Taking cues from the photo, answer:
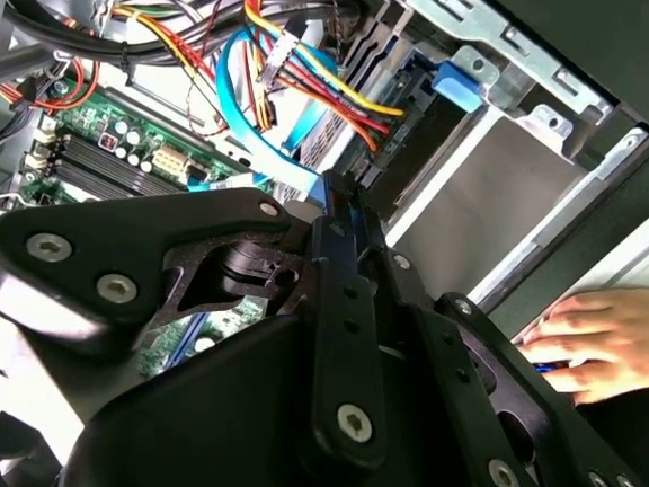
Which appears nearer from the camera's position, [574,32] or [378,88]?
[574,32]

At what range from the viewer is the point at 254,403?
69mm

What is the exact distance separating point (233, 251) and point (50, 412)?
2.01 inches

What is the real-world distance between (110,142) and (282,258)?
0.239 m

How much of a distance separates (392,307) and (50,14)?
0.715 feet

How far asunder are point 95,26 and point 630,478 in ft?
0.905

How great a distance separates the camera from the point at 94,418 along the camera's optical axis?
0.058 m

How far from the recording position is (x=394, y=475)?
0.225 ft

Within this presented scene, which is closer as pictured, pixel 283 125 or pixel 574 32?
pixel 574 32

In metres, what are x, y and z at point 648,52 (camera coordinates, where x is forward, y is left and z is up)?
(0.133, -0.097, 0.057)

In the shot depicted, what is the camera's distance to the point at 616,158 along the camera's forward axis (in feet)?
0.514

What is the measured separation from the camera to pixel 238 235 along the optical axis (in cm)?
10.2

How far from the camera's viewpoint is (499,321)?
186mm

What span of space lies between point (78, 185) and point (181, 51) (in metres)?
0.150

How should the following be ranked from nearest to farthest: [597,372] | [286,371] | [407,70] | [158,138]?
[286,371], [407,70], [158,138], [597,372]

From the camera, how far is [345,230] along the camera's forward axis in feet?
0.405

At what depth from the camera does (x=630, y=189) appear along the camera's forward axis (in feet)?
0.514

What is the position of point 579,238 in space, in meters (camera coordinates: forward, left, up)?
(0.167, -0.095, 0.002)

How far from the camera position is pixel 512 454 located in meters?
0.073

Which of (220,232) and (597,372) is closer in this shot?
(220,232)

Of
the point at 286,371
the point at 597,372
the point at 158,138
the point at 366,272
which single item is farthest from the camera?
the point at 597,372

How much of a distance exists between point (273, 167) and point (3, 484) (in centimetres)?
30.9

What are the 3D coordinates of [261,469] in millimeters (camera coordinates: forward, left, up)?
(60, 8, -31)
